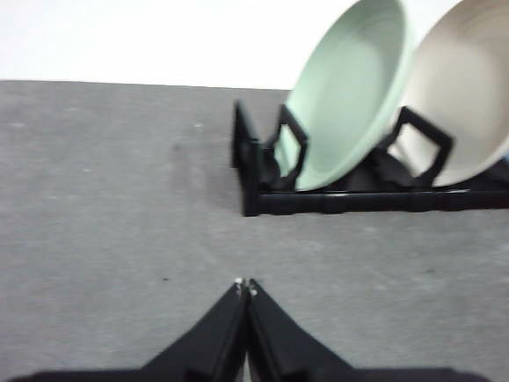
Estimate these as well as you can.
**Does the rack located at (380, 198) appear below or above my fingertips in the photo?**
Above

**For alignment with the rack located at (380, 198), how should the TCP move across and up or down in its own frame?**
Right: 13.7 centimeters; down: 5.8 centimeters

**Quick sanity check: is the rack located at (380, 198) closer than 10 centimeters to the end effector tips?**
No

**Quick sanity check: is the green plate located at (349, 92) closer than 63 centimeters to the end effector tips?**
Yes

